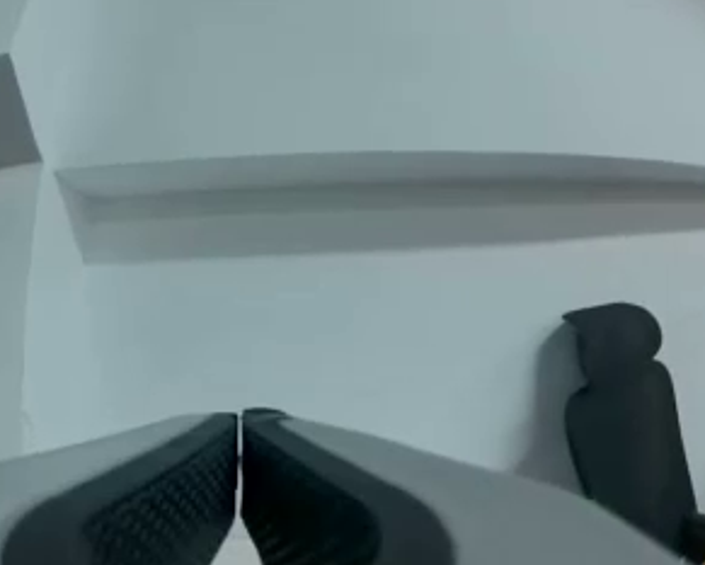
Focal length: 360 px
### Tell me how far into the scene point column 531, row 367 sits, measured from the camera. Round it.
86 cm.

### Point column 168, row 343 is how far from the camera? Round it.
66 cm.

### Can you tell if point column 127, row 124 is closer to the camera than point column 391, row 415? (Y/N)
Y.

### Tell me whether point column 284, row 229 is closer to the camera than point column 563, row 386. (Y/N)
Y.

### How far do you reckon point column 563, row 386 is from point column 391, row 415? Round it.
44 cm.

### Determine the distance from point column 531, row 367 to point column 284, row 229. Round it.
65 cm.

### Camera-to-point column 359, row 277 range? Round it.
78 cm.

